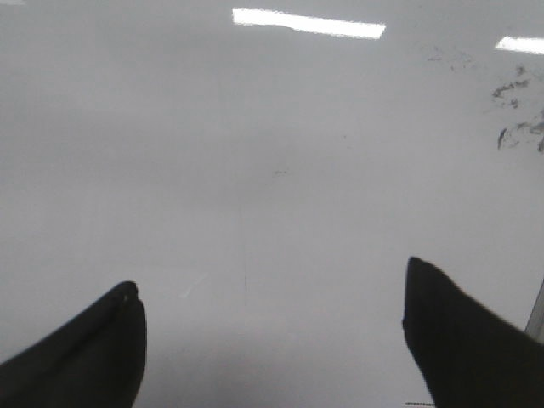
How much further from the camera does the surface at (374, 379) appear to be than the surface at (508, 331) in centimeters? A rough figure will do. Answer: ~29 cm
Given 20 cm, is the surface at (516, 281) nearer the camera than that? Write 1 for yes and 0 for no. Answer: 0
How far into the scene is the surface at (154, 212), counting from the camera in centimeters? A rough figure will do. Answer: ~32 cm
What's the length of the vector from the surface at (508, 331) to the surface at (532, 316) in centimeters? A rough figure will do. Answer: ~32 cm
i need the depth for the surface at (361, 349)
Measure in centimeters. A rough figure will do. Answer: ~36 cm
i need the depth for the surface at (532, 316)
Measure in centimeters. A rough figure will do. Answer: ~35 cm
